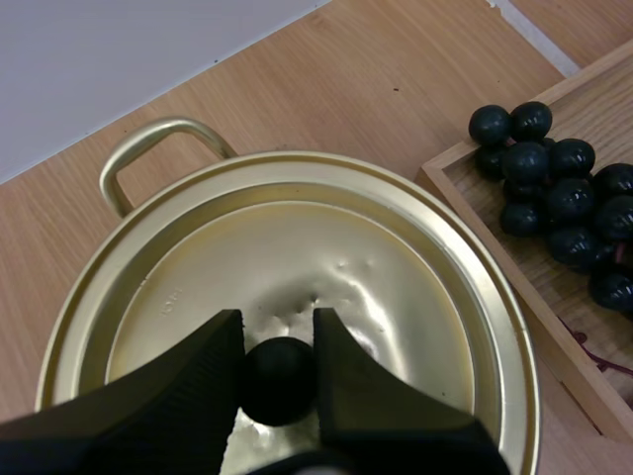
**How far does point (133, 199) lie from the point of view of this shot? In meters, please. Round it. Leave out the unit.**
0.24

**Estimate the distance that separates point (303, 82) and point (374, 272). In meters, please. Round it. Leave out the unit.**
0.17

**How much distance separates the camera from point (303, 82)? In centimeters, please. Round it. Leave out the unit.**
26

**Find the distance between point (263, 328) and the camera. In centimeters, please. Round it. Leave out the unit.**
14

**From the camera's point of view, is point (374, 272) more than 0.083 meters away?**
Yes

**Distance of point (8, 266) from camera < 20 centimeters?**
No

